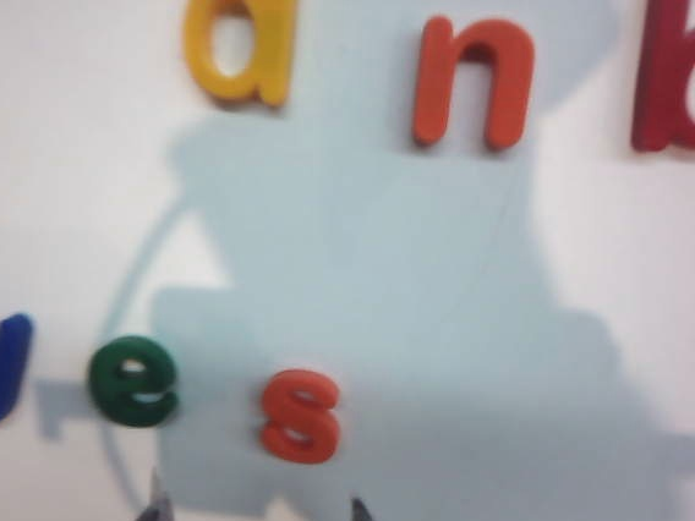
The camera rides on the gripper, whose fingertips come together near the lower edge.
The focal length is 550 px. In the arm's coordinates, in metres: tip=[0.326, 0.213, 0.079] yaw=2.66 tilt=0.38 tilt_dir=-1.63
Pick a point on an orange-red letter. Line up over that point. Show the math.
Orange-red letter: pixel (301, 431)
Spot straight below the gripper: (305, 408)
Offset right in the picture: about -0.001 m
Offset up in the picture: about -0.006 m
Picture right, in the arm's axes = (cos(yaw), sin(yaw)) = (cos(2.66), sin(2.66)) = (-0.886, 0.463)
Picture up, in the arm's axes = (-sin(yaw), cos(yaw)) = (-0.463, -0.886)
Move = offset right * picture right + offset up * picture up = -0.001 * (-0.886, 0.463) + (-0.006) * (-0.463, -0.886) = (0.004, 0.005) m
New position = tip + move = (0.326, 0.213) + (0.004, 0.005) = (0.330, 0.218) m
Length of the move = sqrt(0.004^2 + 0.005^2) = 0.006 m
Lined up to begin with (within 0.02 m)? 0.006 < 0.02, so yes
